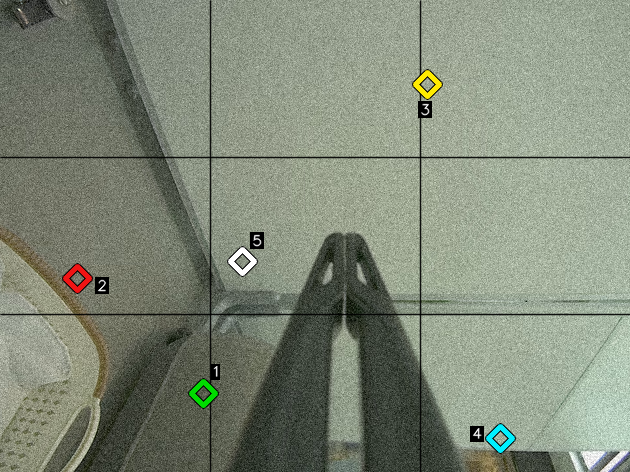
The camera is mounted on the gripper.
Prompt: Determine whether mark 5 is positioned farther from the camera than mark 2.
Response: yes

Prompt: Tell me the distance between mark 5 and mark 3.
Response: 0.615 meters

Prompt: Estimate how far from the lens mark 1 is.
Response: 0.606 meters

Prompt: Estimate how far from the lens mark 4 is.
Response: 1.305 meters

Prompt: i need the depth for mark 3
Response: 0.541 meters

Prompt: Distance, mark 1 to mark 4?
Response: 1.336 meters

